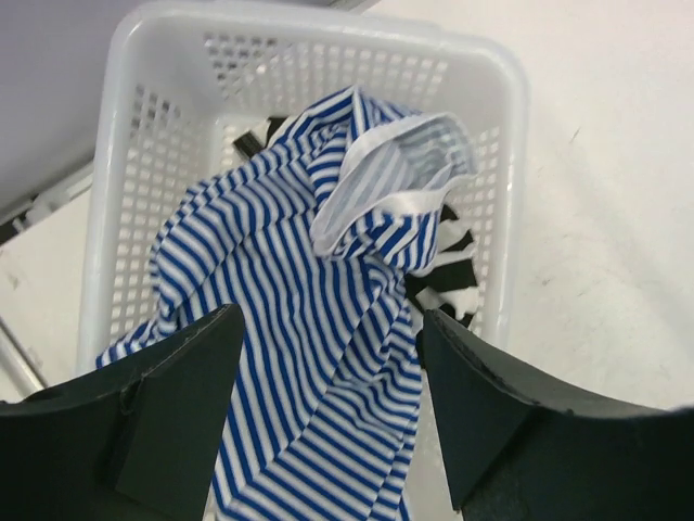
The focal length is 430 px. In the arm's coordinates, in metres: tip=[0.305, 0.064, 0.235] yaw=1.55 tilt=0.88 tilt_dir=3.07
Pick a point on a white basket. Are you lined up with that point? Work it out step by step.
White basket: pixel (326, 22)
Where the gripper would land if lowered straight down: (327, 290)
Offset right in the image ≈ -0.002 m
Offset up in the image ≈ 0.170 m
Image right, in the arm's axes = (cos(yaw), sin(yaw)) = (cos(1.55), sin(1.55)) = (0.021, 1.000)
Image up, in the arm's axes = (-sin(yaw), cos(yaw)) = (-1.000, 0.021)
Move = offset right × image right + offset up × image up = -0.002 × (0.021, 1.000) + 0.170 × (-1.000, 0.021) = (-0.170, 0.002) m
Goal = tip + move = (0.305, 0.064) + (-0.170, 0.002) = (0.135, 0.066) m
Length of the move = √((-0.170)² + 0.002²) = 0.170 m
Lined up (within 0.02 m)? 0.170 ≥ 0.02, so no
